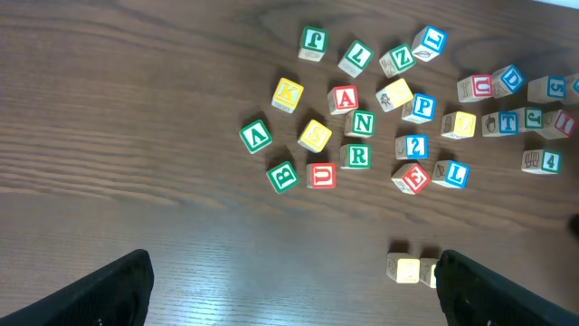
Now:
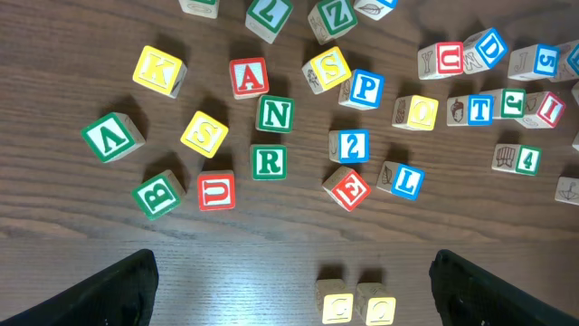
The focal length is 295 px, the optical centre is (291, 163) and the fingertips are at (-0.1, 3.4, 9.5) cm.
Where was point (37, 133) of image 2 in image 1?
[204, 135]
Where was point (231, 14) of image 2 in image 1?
[329, 59]
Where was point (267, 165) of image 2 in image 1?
[357, 157]
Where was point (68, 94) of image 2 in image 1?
[224, 110]
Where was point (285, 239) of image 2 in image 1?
[364, 218]
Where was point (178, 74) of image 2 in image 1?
[300, 95]
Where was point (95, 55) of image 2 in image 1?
[242, 85]
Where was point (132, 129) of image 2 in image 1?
[267, 131]
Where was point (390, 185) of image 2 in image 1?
[443, 176]
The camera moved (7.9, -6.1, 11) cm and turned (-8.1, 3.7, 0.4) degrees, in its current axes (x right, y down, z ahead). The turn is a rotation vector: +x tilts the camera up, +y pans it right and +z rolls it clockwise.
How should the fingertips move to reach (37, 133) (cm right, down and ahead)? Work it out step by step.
Match in image 1: (204, 135)
Lens distortion: small
Without the rotation = (204, 135) rotated by (8.1, -3.7, -0.4) degrees = (180, 92)
Disparity in x = 180 - 37 = 143 px
Pixels from centre = 180 - 291 = -111 px
Depth = (focal length × move right - pixels from centre × move ahead) / disparity = (295 × 7.9 - (-111) × 11) / 143 = (2330.5 - (-1221)) / 143 = 3551.5 / 143 = 24.8 cm
Right of the camera ≈ -21.7 cm
Down from the camera ≈ -2.5 cm
Offset = (right, down, depth) - fingertips = (-21.7, -2.5, 24.8) - (-0.1, 3.4, 9.5) = (-21.6, -5.9, 15.3) cm
Between the fingers? no
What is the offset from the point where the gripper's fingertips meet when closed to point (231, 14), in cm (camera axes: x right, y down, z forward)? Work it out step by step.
Match in image 1: (329, 59)
Lens distortion: small
Without the rotation = (329, 59) rotated by (8.1, -3.7, -0.4) degrees = (311, 10)
Disparity in x = 311 - 231 = 80 px
Pixels from centre = 311 - 291 = 20 px
Depth = (focal length × move right - pixels from centre × move ahead) / disparity = (295 × 7.9 - 20 × 11) / 80 = (2330.5 - 220) / 80 = 2110.5 / 80 = 26.4 cm
Right of the camera = (x - centre x) × depth / focal length = (231 - 291) × 26.4 / 295 = -5.4 cm
Down from the camera = (y - centre y) × depth / focal length = (14 - 163) × 26.4 / 295 = -13.3 cm
Offset = (right, down, depth) - fingertips = (-5.4, -13.3, 26.4) - (-0.1, 3.4, 9.5) = (-5.3, -16.7, 16.9) cm
Between the fingers? no
